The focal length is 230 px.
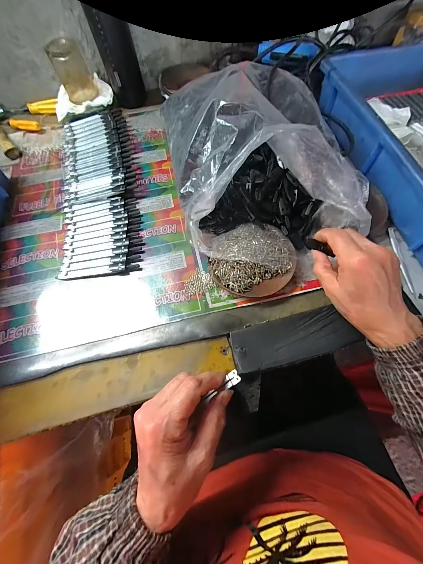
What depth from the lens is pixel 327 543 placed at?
0.588ft

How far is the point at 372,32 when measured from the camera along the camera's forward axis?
423mm

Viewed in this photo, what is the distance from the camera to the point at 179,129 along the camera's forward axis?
31.8 cm

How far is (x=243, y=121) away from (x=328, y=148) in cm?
9.4

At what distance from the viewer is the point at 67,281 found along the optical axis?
0.32 metres

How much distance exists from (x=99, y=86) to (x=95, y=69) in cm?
2.8

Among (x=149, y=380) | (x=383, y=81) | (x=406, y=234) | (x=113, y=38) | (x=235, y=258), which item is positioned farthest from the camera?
(x=383, y=81)

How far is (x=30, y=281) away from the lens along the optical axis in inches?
12.59

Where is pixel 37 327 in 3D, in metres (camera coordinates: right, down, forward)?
(-0.224, 0.059, 0.292)

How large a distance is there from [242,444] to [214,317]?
0.25 metres

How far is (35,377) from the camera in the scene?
0.862 feet

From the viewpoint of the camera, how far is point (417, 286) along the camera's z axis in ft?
0.98

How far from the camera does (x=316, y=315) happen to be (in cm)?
27.6

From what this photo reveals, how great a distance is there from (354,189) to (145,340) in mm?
300

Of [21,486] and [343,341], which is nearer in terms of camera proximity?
[343,341]

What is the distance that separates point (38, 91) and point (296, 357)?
682mm

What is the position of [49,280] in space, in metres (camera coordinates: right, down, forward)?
(-0.227, -0.003, 0.317)

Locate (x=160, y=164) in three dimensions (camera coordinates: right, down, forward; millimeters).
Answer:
(-92, -211, 408)

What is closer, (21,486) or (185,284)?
(185,284)

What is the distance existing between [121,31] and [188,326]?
20.16 inches

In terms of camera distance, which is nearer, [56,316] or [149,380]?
[149,380]

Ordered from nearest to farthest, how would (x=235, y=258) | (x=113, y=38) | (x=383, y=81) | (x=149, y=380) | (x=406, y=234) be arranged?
(x=149, y=380), (x=235, y=258), (x=406, y=234), (x=113, y=38), (x=383, y=81)

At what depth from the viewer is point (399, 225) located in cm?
32.8
